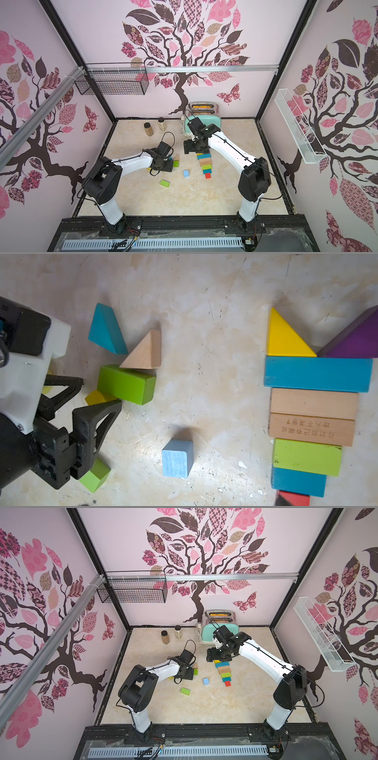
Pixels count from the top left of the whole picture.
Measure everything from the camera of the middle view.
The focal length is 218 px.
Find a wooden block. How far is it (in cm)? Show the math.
Location: (313, 405)
Edges: (313, 416), (315, 390)
Span in pixels = √((315 - 313)² + (416 - 390)²) = 26 px
True span ≈ 2.4 cm
Distance = focal length · true span / span in pixels = 218 · 2.4 / 26 = 20.1 cm
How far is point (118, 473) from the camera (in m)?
0.30
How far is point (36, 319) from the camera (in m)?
0.17
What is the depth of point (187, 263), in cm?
24.1
